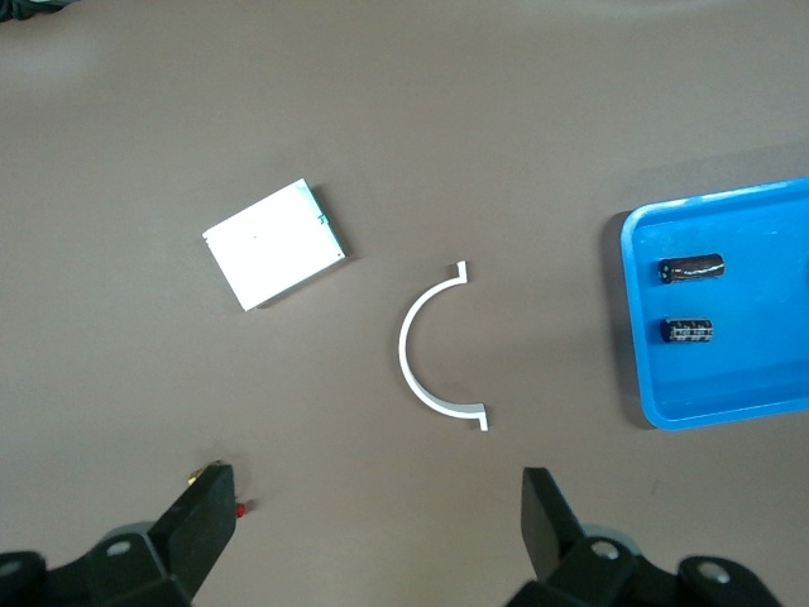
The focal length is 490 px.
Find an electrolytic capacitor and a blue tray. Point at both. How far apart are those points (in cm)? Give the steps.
Electrolytic capacitor: pixel (684, 268), depth: about 55.3 cm
Blue tray: pixel (748, 373), depth: about 58.8 cm
Gap across the image: about 15.9 cm
Depth gap = 58.8 - 55.3 = 3.5 cm
Straight-line distance = sqrt(gap across the image^2 + depth gap^2) = sqrt(15.9^2 + 3.5^2) = 16.3 cm
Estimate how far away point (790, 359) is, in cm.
58.6
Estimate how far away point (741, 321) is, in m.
0.583
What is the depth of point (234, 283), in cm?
54.8
